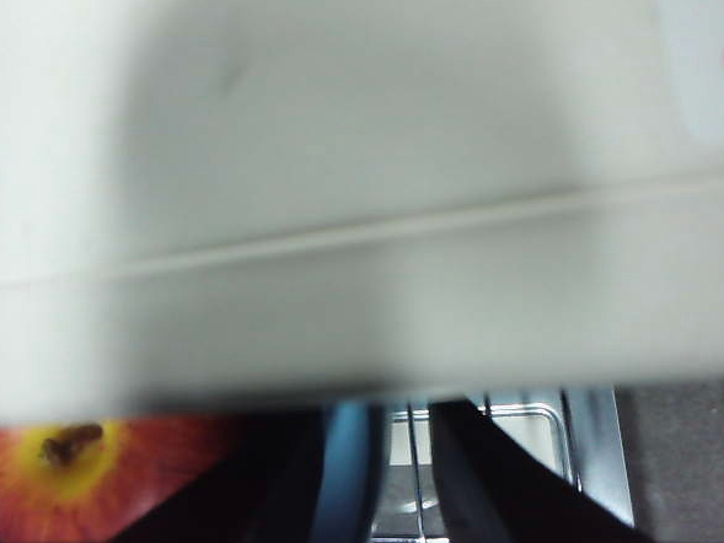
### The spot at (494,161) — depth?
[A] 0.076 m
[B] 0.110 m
[A]

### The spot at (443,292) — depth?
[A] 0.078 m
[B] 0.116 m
[A]

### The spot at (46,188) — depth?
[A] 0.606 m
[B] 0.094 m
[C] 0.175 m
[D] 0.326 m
[B]

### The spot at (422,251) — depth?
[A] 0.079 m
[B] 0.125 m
[A]

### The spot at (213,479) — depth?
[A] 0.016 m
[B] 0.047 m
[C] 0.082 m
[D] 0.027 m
[C]

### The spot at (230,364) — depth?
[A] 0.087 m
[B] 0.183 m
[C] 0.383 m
[A]

